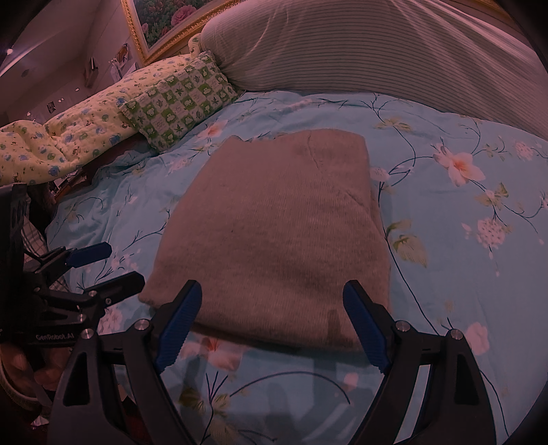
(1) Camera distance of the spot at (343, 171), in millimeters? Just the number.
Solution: 206
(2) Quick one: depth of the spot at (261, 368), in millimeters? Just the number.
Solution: 140
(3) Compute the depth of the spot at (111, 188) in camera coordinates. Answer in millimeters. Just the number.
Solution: 425
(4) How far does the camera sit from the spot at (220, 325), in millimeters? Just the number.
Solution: 149
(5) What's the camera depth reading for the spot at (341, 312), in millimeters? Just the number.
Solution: 128
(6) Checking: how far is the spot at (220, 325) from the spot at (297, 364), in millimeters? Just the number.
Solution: 68
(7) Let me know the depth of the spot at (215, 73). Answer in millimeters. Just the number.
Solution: 512
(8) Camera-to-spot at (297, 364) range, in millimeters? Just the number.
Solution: 137
